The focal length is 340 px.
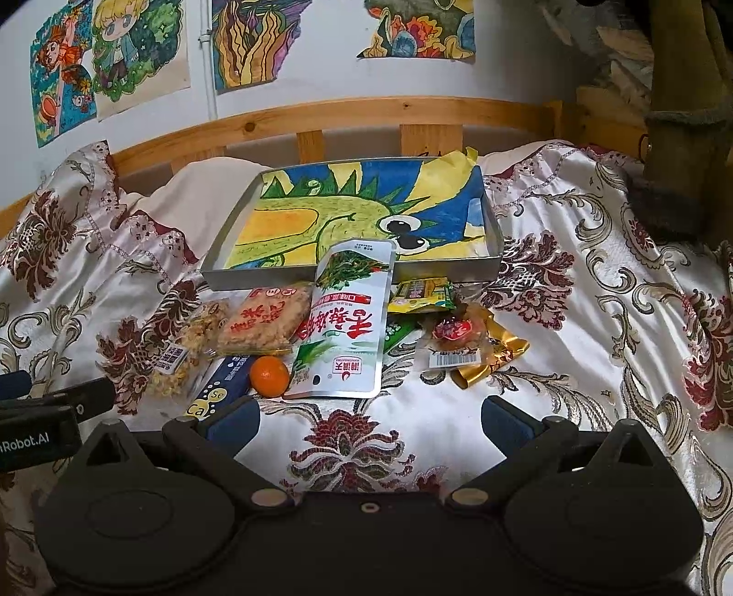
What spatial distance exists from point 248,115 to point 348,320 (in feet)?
1.59

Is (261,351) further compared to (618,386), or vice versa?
(261,351)

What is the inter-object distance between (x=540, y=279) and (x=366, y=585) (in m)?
0.33

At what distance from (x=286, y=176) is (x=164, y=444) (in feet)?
1.77

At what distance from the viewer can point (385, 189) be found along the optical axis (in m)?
0.50

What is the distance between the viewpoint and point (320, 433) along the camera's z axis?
0.21 metres

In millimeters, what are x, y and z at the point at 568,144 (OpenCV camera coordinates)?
(311, -271, 425)

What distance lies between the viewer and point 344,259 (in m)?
0.30

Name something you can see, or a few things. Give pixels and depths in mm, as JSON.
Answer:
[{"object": "tray", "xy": [435, 269], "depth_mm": 349}, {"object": "white pouch", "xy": [343, 330], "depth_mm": 262}]

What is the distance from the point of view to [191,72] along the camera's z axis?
19.19 inches

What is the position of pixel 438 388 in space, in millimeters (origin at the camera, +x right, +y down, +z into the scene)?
(45, 49, 226)

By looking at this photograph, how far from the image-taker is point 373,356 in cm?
24.6

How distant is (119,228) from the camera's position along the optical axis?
1.334ft

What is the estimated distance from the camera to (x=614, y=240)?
321 millimetres

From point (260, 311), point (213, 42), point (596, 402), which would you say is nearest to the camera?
point (596, 402)

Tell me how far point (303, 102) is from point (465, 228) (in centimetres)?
42.2

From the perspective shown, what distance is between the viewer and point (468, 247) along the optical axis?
39.4 centimetres

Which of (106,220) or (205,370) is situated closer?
(205,370)
